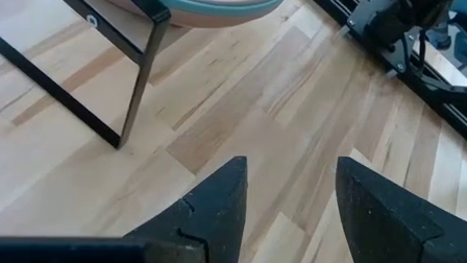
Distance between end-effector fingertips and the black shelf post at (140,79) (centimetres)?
13.3
